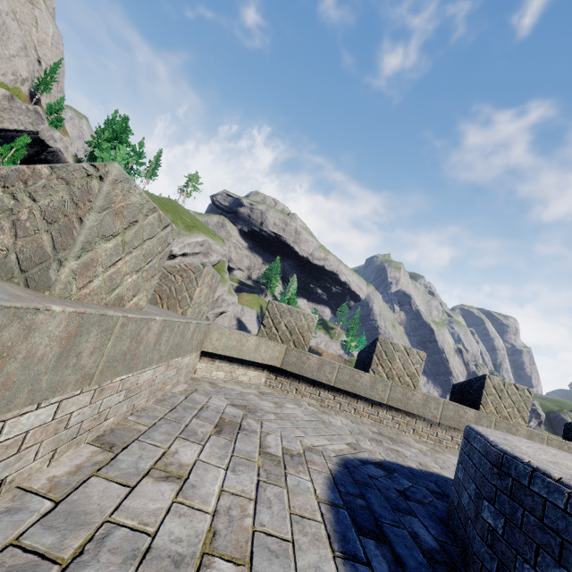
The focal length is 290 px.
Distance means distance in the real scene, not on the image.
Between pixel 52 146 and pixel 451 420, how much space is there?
43523mm

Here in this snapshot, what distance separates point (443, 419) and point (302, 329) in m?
4.01

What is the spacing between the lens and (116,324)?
2.08 m

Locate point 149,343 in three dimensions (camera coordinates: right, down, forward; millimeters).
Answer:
(-1330, 563, 2791)

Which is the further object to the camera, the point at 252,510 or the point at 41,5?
the point at 41,5

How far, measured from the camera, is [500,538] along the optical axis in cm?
200

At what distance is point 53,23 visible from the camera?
58.7 metres

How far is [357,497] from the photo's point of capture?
290cm

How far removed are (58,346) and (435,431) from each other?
7886 mm

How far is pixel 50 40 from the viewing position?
56.7 metres

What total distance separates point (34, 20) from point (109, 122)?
23.5m

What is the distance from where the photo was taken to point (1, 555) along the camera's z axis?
49.1 inches

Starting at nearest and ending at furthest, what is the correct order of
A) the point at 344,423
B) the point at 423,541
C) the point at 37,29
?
the point at 423,541, the point at 344,423, the point at 37,29

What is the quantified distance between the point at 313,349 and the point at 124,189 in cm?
7813

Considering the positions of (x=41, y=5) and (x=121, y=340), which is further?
(x=41, y=5)

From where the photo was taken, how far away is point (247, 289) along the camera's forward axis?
262 feet

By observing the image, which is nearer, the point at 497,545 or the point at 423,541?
the point at 497,545

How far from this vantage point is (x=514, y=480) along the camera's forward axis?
80.6 inches

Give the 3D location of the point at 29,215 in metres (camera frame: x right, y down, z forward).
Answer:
(-1.66, -0.45, 1.85)

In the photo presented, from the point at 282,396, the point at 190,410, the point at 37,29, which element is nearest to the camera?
the point at 190,410

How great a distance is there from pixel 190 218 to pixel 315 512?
51235mm

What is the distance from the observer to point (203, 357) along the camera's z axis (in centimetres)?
557

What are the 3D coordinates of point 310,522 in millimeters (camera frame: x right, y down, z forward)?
(189, 1816, 2197)
